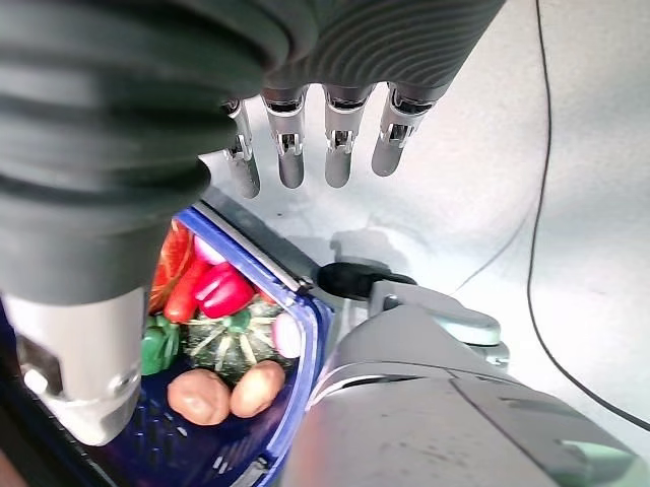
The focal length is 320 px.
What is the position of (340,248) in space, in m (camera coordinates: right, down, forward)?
(0.066, -0.023, 0.667)

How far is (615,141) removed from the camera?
21.66 inches

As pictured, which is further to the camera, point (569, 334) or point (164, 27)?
point (569, 334)

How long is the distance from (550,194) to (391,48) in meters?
0.652

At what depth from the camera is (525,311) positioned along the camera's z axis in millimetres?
602

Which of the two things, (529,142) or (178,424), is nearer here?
(178,424)

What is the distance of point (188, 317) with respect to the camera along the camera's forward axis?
1.630ft

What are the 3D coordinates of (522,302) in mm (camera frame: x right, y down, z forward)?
(398, 82, 601)

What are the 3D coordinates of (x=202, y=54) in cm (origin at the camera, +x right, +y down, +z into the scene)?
(-1.4, -2.7, 4.3)

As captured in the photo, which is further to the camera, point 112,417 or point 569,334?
point 569,334

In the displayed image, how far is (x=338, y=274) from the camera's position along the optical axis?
621 millimetres

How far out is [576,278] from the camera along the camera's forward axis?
0.578 metres

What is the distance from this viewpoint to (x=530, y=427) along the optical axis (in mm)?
129

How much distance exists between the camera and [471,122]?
0.598 m

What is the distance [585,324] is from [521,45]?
513mm

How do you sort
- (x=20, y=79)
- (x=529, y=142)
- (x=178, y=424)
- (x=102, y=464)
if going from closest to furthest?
1. (x=20, y=79)
2. (x=102, y=464)
3. (x=178, y=424)
4. (x=529, y=142)

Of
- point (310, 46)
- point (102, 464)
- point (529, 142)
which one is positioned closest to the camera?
point (310, 46)

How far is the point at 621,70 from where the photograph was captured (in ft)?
1.766

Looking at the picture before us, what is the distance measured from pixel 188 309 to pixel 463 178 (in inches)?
21.35

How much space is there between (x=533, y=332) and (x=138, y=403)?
68.2cm

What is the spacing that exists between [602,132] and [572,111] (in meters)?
0.063

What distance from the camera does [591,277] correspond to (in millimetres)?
573

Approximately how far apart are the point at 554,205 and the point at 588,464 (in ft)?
1.986
